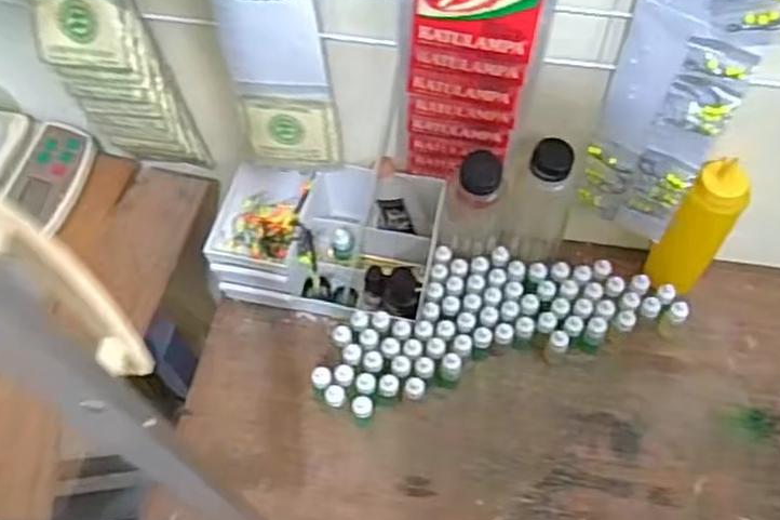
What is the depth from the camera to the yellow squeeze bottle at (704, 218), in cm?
76.0
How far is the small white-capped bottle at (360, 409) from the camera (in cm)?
75.4
